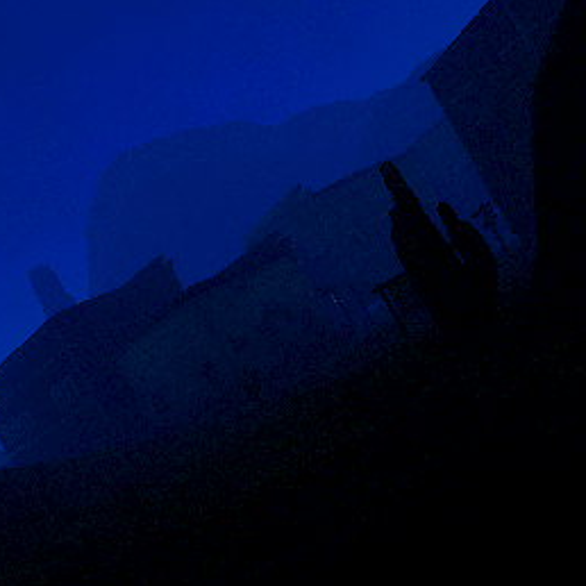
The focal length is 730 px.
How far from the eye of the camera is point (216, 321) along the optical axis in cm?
4332

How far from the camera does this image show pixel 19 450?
57734mm

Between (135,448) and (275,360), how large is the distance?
1358 cm

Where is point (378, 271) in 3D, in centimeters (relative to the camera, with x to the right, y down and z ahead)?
(722, -176, 6297)

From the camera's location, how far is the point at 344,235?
62365mm

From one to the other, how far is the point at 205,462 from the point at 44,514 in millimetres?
6814

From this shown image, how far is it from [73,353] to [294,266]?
16.2 meters

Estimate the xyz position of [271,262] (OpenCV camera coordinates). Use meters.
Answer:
(-1.49, -1.98, 48.61)

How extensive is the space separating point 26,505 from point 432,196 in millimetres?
49433

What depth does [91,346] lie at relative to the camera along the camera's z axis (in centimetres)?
5031

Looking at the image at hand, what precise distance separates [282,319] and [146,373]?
9836 millimetres

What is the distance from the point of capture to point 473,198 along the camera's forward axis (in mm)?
79446

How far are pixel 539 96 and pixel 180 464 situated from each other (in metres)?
18.3

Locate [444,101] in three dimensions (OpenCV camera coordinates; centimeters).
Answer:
(844, -1072, 4221)

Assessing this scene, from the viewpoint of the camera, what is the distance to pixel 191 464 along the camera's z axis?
81.8 ft

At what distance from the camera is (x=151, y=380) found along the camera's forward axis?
4780 cm

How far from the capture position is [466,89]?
132ft

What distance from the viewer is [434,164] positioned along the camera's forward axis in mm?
81308
